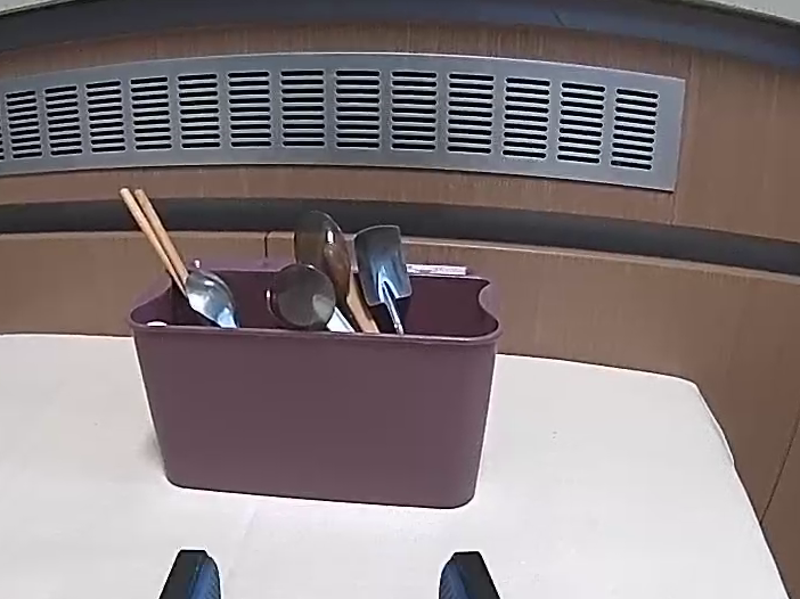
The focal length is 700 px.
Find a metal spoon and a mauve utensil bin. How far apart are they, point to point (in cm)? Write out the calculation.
Metal spoon: pixel (303, 298), depth ≈ 36.3 cm
Mauve utensil bin: pixel (271, 411), depth ≈ 35.4 cm
Difference across the image ≈ 6.0 cm
Depth difference = 36.3 − 35.4 = 0.9 cm
Straight-line distance = √(difference across the image² + depth difference²) = √(6.0² + 0.9²) = 6.1 cm
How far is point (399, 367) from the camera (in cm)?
32.9
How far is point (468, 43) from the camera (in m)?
0.41
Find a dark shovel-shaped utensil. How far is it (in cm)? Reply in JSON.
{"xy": [385, 282], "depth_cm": 37.2}
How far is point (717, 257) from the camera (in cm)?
44.7
